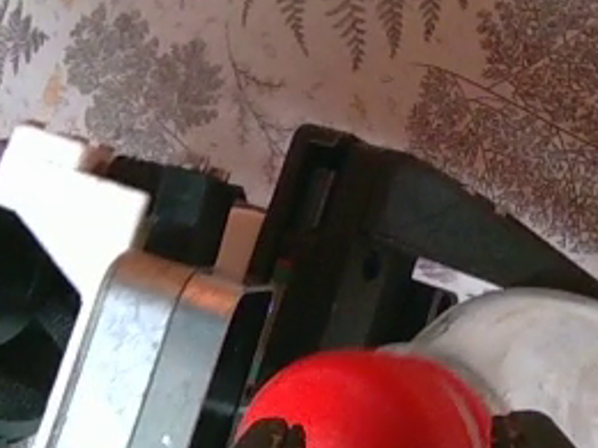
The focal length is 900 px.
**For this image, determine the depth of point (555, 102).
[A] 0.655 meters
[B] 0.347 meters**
B

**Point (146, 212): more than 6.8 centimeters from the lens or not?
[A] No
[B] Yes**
B

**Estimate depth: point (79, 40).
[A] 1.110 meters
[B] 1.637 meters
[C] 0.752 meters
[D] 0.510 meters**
D

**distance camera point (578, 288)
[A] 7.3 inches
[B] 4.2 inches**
A

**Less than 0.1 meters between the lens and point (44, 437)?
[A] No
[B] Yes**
A

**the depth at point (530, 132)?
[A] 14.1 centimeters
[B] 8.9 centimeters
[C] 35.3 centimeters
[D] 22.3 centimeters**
C

